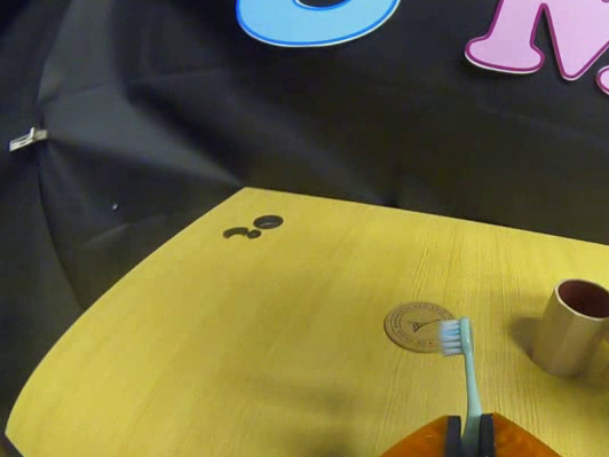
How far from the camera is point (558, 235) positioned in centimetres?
58.3

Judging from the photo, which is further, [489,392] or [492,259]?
[492,259]

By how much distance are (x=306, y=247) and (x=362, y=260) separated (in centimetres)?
9.9

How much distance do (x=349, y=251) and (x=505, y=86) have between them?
15.20 inches

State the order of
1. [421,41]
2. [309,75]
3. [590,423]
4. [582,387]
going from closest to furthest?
[590,423] < [582,387] < [421,41] < [309,75]

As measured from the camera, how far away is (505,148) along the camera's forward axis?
1.732 feet

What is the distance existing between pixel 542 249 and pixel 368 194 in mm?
352

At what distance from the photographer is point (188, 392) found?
13.75 inches

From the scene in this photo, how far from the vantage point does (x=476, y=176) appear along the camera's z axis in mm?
583

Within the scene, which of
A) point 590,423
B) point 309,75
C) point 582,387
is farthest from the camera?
point 309,75

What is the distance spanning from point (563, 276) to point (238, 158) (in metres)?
0.673

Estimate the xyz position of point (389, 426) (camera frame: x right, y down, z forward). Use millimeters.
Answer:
(62, 208, 292)

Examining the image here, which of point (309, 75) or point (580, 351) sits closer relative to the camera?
point (580, 351)

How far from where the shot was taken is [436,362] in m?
0.358

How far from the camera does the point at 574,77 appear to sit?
0.405m

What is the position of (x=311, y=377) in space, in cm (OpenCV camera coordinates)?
(-0.3, 17.3, 36.1)

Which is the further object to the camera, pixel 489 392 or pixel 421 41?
pixel 421 41

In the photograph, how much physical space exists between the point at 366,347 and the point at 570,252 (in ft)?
1.466

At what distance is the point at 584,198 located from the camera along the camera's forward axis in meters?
0.512

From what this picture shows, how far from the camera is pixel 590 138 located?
17.57 inches

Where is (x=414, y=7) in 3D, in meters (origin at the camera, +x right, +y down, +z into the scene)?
(0.117, -0.383, 0.451)

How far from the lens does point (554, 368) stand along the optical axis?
0.301 m

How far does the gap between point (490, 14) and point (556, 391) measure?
0.588 meters
